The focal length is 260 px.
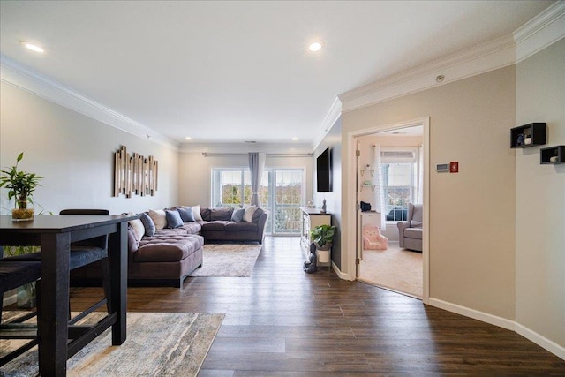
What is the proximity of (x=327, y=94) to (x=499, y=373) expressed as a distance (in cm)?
341

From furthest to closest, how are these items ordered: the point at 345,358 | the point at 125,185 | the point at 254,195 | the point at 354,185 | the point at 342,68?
1. the point at 254,195
2. the point at 125,185
3. the point at 354,185
4. the point at 342,68
5. the point at 345,358

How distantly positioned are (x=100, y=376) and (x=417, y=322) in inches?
104

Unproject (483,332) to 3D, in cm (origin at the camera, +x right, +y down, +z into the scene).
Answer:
(181, 130, 232)

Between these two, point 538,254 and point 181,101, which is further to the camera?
point 181,101

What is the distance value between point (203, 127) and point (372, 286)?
456cm

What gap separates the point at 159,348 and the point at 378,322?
196cm

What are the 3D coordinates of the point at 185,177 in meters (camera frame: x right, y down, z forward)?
(-2.83, -0.34, 7.54)

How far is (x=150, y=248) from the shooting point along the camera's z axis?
3.44 meters

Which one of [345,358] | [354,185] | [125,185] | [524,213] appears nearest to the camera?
[345,358]

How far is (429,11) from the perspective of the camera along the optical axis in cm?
201

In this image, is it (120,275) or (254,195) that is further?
(254,195)

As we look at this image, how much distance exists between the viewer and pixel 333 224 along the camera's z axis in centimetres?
441

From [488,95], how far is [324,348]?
9.20 feet

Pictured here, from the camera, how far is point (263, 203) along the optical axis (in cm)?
755

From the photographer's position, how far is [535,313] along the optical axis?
218 cm

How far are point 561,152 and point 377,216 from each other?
4159 millimetres

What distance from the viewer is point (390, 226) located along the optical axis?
6379 millimetres

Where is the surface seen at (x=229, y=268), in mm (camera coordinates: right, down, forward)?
(-857, 1310, 4191)

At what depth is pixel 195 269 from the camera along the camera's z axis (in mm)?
4105

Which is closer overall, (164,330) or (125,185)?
(164,330)

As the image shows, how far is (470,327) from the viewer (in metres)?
2.39

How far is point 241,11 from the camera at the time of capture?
202cm
